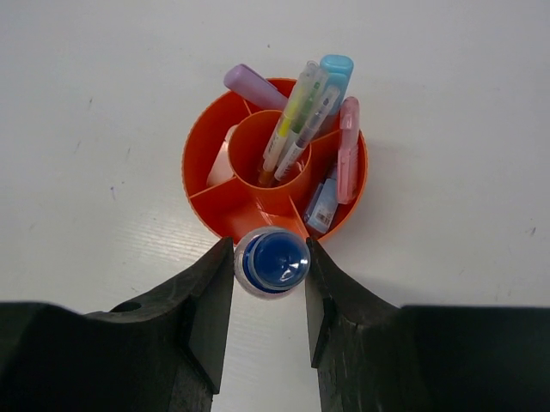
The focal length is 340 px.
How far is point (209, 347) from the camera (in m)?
0.097
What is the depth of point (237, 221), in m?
0.335
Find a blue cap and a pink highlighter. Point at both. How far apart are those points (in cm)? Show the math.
Blue cap: at (276, 259), depth ≈ 13.2 cm
Pink highlighter: at (346, 182), depth ≈ 26.6 cm
Offset across the image ≈ 6.6 cm
Depth offset = 26.6 - 13.2 = 13.4 cm
Straight-line distance = √(offset across the image² + depth offset²) = √(6.6² + 13.4²) = 14.9 cm
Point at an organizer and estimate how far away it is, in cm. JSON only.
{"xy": [232, 208], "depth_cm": 32.1}
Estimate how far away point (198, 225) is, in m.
0.357
